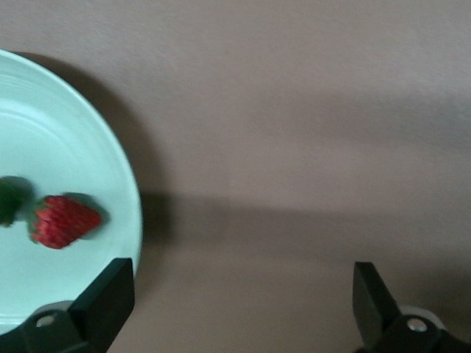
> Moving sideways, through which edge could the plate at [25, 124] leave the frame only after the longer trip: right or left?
Right
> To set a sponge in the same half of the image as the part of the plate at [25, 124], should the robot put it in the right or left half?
Left
